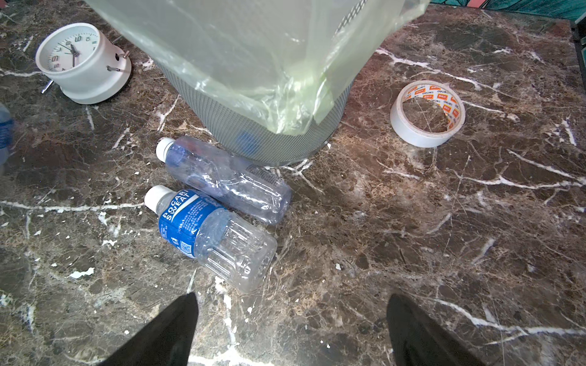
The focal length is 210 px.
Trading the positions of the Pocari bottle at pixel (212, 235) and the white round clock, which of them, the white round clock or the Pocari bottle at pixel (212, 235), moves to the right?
the white round clock
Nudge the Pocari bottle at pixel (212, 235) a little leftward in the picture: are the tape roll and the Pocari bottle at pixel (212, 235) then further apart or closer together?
further apart
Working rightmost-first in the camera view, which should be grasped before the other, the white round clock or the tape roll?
the tape roll
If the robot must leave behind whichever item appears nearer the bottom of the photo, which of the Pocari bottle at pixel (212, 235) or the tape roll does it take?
the tape roll
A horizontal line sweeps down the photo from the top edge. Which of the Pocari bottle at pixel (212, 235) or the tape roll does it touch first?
the tape roll
